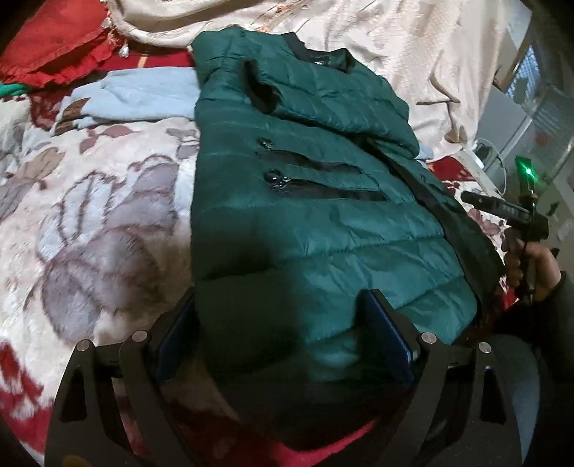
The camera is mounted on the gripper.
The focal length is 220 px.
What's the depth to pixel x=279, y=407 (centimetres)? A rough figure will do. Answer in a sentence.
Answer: In this image, the depth of pixel x=279, y=407 is roughly 7 cm.
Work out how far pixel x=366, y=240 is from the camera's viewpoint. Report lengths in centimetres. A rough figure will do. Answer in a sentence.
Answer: The camera sees pixel x=366, y=240 at a depth of 13 cm.
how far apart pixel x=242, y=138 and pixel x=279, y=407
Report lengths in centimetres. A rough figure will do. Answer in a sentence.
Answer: From pixel x=242, y=138 to pixel x=279, y=407 it is 18 cm.
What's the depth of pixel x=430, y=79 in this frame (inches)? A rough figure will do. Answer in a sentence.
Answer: The z-distance from the camera to pixel x=430, y=79 is 19 in.
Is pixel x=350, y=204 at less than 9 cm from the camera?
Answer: no
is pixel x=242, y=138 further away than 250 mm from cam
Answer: no
